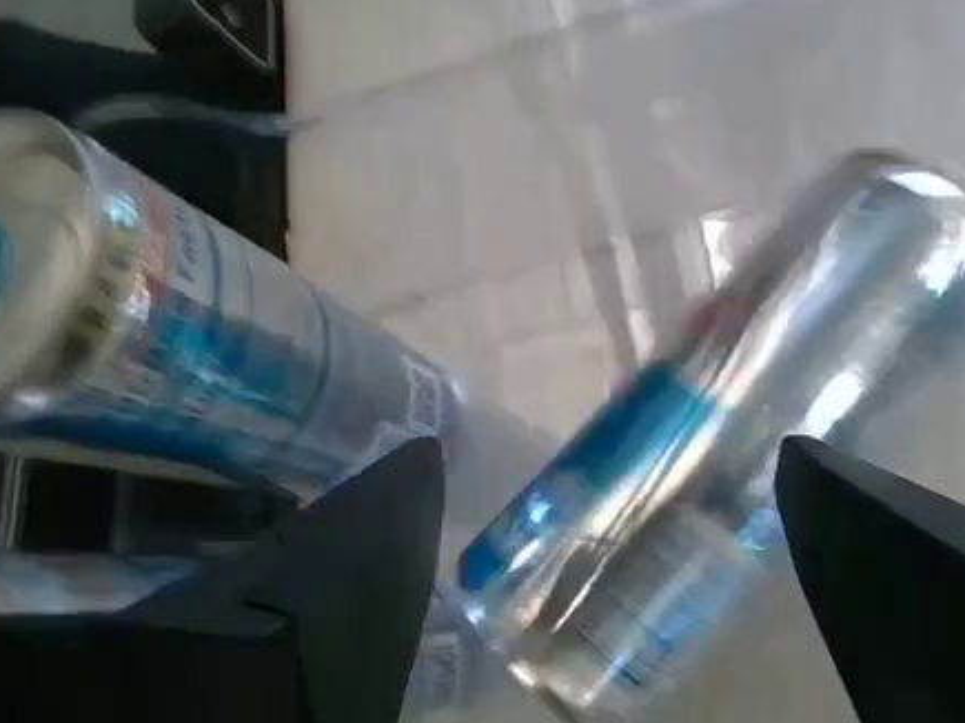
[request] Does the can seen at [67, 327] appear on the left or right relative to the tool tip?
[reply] Left, as far as I can tell.
